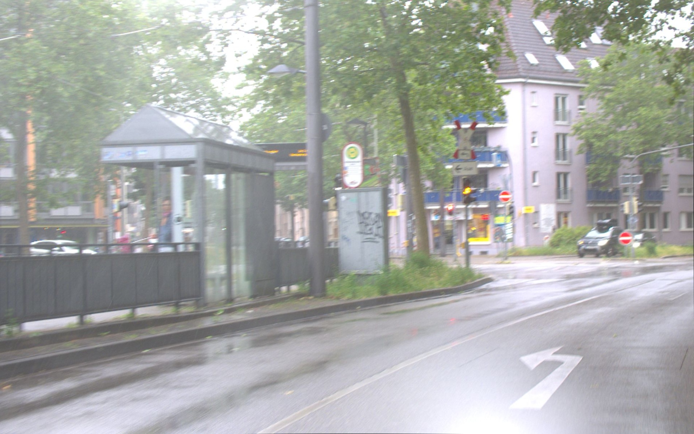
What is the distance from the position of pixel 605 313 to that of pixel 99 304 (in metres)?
8.98

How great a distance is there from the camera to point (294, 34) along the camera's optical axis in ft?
110

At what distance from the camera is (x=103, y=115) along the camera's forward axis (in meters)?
54.6

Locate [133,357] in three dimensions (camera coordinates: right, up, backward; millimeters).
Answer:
(-2440, -1655, -14288)

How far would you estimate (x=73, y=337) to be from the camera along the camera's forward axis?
46.8ft

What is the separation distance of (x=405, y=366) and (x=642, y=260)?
49481 mm

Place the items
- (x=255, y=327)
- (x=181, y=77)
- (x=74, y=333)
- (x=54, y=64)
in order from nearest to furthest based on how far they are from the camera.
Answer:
1. (x=74, y=333)
2. (x=255, y=327)
3. (x=54, y=64)
4. (x=181, y=77)

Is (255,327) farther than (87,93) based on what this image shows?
No

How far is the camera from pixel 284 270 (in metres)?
22.7

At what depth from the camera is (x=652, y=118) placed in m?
79.8

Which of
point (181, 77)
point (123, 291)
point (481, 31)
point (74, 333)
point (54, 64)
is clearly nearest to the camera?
point (74, 333)

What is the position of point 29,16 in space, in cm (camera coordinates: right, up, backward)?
(-1266, 781, -4974)

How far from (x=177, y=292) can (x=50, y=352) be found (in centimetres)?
445

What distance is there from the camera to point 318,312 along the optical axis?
21.2 metres

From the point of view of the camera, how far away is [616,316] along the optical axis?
63.1 ft

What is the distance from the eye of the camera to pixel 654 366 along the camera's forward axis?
11822mm

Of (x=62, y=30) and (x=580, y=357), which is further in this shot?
(x=62, y=30)

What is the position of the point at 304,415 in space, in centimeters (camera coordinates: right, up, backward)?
(-29, -144, -887)

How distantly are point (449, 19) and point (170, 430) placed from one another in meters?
25.6

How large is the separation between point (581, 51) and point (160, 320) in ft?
50.8

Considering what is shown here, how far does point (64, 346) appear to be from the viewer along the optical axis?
13506 mm

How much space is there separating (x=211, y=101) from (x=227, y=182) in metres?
59.2

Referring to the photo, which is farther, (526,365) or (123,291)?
(123,291)
